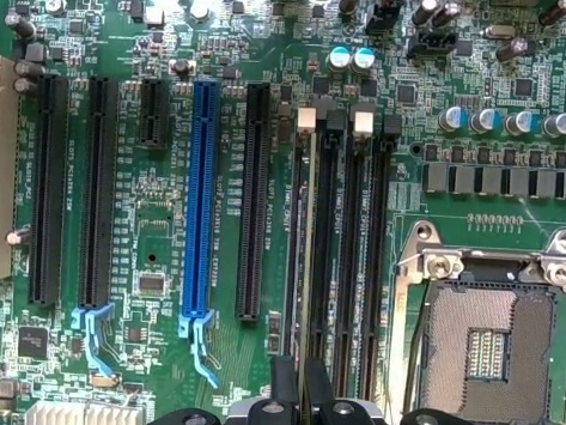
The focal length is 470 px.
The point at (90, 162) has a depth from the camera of 17.9 cm.
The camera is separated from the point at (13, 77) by 17.5 cm.
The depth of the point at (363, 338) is 18.9 cm.
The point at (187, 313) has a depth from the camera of 18.1 cm.
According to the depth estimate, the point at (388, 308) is 19.0 cm from the camera.
